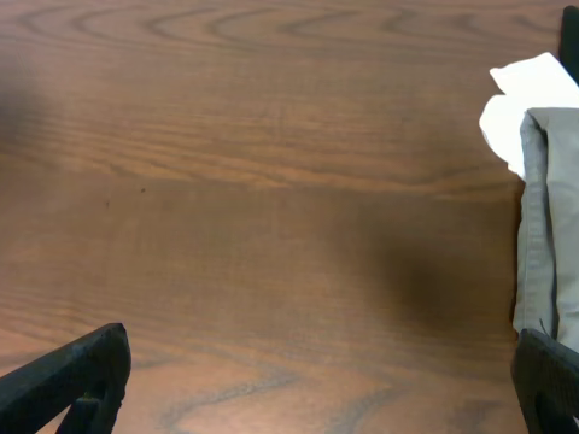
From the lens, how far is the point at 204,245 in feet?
1.27

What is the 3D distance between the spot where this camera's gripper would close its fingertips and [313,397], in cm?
24.4

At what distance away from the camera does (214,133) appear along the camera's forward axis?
0.45 m

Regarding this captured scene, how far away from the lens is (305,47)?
0.50 m

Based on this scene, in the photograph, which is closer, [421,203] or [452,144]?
[421,203]

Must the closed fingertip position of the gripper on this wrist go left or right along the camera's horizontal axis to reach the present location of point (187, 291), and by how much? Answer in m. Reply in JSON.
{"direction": "left", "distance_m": 0.100}

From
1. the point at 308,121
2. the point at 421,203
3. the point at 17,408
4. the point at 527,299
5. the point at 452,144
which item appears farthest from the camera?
the point at 308,121

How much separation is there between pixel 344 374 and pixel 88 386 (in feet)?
0.87

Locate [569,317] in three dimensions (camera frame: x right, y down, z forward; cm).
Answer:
(20.3, 7.3, 26.6)

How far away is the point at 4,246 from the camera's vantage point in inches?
16.47

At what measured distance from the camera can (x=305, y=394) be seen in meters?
0.31

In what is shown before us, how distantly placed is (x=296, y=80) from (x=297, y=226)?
19.7cm

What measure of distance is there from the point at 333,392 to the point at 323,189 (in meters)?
0.19

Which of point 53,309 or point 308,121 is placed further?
point 308,121

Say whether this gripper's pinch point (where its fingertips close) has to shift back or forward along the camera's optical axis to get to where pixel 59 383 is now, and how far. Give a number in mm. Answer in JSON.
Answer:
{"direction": "back", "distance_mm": 20}

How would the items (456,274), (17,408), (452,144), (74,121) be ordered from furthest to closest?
(74,121)
(452,144)
(456,274)
(17,408)

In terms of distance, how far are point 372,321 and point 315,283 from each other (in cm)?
6.0

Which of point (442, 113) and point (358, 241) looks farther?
point (442, 113)

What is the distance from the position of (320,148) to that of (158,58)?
10.37 inches

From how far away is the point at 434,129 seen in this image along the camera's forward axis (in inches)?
16.37

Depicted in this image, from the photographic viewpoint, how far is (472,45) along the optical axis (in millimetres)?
467

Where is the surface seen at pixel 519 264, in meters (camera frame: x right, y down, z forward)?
(0.199, 0.041, 0.323)

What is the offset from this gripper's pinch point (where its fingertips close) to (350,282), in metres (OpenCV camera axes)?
(0.048, 0.025, 0.256)

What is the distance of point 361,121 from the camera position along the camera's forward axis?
433mm

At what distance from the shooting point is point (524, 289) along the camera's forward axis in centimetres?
30.6

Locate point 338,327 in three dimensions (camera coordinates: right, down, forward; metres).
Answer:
(0.043, 0.095, 0.334)

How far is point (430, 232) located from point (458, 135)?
12.2cm
